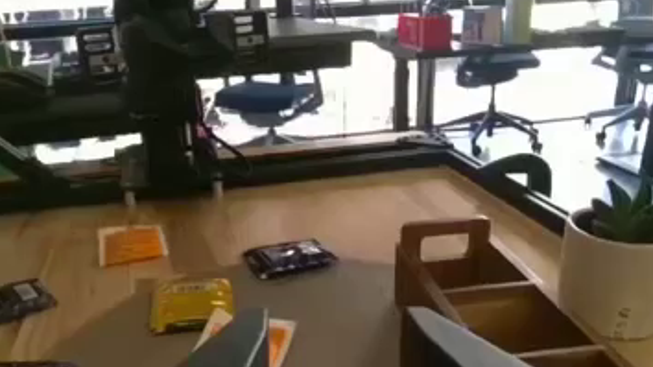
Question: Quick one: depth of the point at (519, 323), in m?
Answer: About 0.403m from the camera.

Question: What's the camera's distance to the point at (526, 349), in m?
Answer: I'd estimate 0.400m.

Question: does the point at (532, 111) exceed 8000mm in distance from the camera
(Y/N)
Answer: N

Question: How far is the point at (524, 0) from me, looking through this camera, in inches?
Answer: That's 97.7in.

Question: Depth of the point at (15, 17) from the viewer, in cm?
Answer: Roughly 294.8cm from the viewpoint.

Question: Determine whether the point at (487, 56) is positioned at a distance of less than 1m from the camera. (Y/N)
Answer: N

